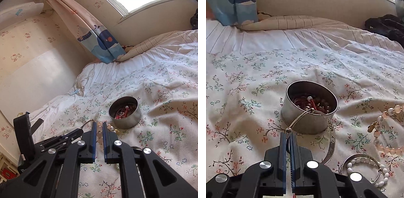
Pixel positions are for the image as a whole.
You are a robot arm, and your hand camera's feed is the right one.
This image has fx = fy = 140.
more distant of the striped pillow at column 286, row 23 / the round metal tin at column 307, row 122:
striped pillow
the point at column 207, row 18 distance from lens (cm):
60.0
viewer distance to the point at column 319, row 157 (cm):
20.3
measured depth of the point at column 288, row 189 (cm):
15.6
camera-to-point at column 365, row 54 distance (cm):
60.9
spatial distance the round metal tin at column 307, row 122 to the point at column 395, row 128 (cm):
19.5
the point at column 372, row 135 distance from viewpoint (cm):
24.4
